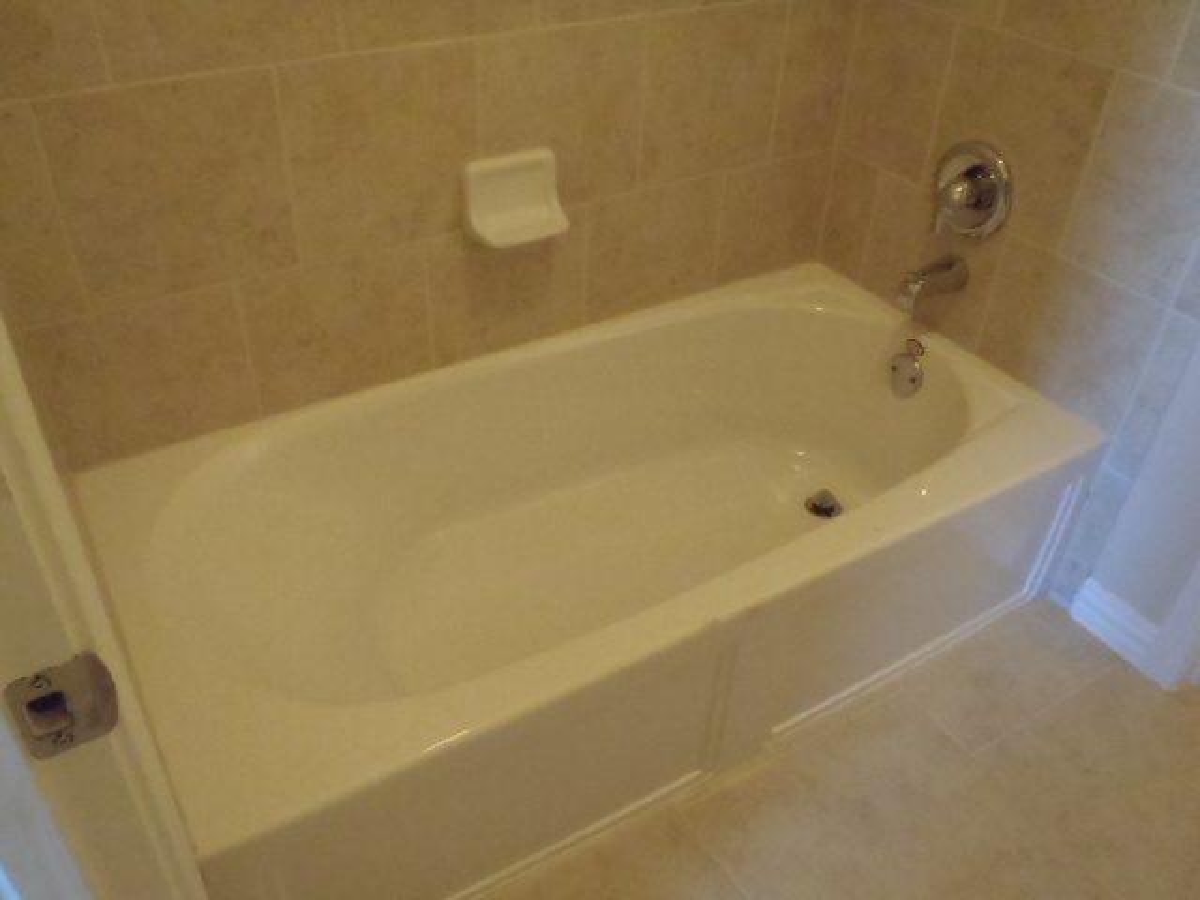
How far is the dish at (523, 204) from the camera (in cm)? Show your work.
Edge pixels: (465, 210), (557, 190)
Real size: about 15.7 cm
Size in pixels = sqrt((557 - 465)^2 + (210 - 190)^2) = 94 px
Focal length: about 970 px
Depth = focal length * real size / size in pixels = 970 * 15.7 / 94 = 162.0 cm
